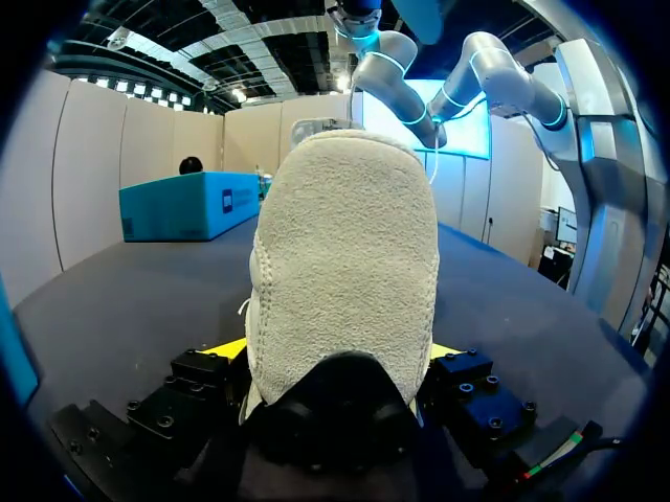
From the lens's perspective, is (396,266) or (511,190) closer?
(396,266)

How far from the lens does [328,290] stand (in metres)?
0.073

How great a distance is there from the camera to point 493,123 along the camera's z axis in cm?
164.4

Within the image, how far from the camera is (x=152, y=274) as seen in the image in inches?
9.41

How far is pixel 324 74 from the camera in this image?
4.111 meters

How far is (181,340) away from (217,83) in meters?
6.125

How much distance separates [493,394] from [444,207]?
91.55 inches

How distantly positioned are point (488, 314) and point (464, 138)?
5.411 ft

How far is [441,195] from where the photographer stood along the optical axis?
2.003 metres

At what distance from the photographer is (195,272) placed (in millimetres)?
259

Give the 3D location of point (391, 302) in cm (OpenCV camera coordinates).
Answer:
(2.0, 1.6, 7.3)

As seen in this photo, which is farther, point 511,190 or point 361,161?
point 511,190

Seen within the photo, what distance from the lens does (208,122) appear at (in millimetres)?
2058

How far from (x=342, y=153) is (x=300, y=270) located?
4.5 centimetres

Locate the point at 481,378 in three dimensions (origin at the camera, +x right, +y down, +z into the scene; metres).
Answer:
(0.060, 0.050, 0.065)

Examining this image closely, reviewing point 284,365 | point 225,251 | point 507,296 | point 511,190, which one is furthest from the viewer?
point 511,190

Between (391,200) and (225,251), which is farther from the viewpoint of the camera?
(225,251)

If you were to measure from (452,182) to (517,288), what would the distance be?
6.893 feet

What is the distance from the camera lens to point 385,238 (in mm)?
75

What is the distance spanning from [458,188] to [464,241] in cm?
184.9

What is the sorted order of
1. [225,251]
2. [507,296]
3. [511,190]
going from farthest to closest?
[511,190]
[225,251]
[507,296]

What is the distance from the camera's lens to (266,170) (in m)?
2.342

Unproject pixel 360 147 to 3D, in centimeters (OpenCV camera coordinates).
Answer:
(1.1, -4.1, 7.6)
